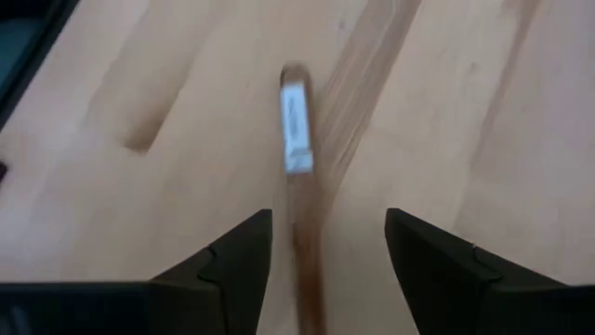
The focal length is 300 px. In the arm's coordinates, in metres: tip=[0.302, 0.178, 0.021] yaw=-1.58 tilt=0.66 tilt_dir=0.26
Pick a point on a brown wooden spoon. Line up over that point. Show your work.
Brown wooden spoon: pixel (299, 177)
Going straight down, the gripper lands at: (338, 229)
Offset right in the picture ≈ -0.018 m
Offset up in the picture ≈ 0.026 m
Picture right, in the arm's axes = (cos(yaw), sin(yaw)) = (cos(-1.58), sin(-1.58)) = (-0.009, -1.000)
Picture up, in the arm's axes = (-sin(yaw), cos(yaw)) = (1.000, -0.009)
Move = offset right · picture right + offset up · picture up = -0.018 · (-0.009, -1.000) + 0.026 · (1.000, -0.009) = (0.026, 0.018) m
Target = tip + move = (0.302, 0.178) + (0.026, 0.018) = (0.328, 0.196) m
Length of the move = √(0.026² + 0.018²) = 0.032 m
Lined up to begin with (within 0.02 m)? 0.032 ≥ 0.02, so no
